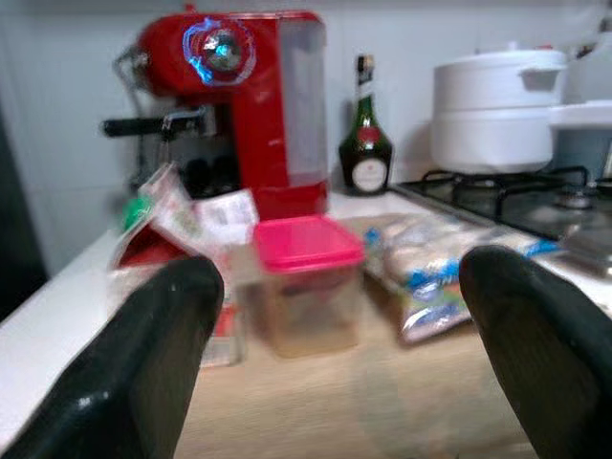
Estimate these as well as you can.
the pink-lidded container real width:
56 millimeters
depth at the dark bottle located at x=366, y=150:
659 millimeters
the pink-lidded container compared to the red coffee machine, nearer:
The pink-lidded container
